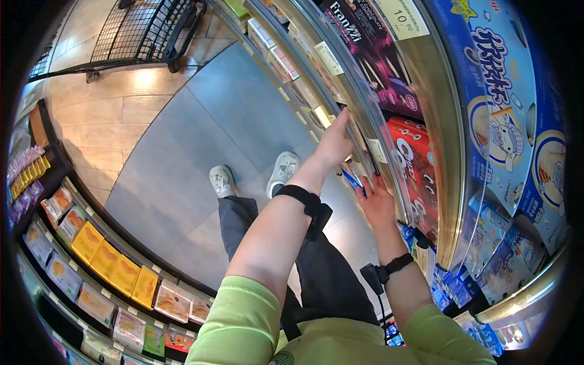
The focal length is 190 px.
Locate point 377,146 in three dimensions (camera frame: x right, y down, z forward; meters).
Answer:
(0.173, -0.080, 0.353)

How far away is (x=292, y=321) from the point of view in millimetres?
336

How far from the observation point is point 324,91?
44.1 centimetres

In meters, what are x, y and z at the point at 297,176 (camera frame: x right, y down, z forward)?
(0.006, -0.014, 0.294)

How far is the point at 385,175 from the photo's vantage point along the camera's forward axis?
1.374ft

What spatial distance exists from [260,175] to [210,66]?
2.082 ft

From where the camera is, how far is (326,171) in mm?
314

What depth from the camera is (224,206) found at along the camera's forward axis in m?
0.798

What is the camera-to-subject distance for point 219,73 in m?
0.718

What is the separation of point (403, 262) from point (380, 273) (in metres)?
0.054

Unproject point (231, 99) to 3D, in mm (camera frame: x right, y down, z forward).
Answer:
(-296, -410, 787)

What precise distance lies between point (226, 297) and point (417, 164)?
13.12 inches

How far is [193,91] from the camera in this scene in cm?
72.6

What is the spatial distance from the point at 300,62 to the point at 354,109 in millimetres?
218

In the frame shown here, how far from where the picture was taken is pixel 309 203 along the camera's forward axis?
0.274m

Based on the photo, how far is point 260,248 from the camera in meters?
0.216
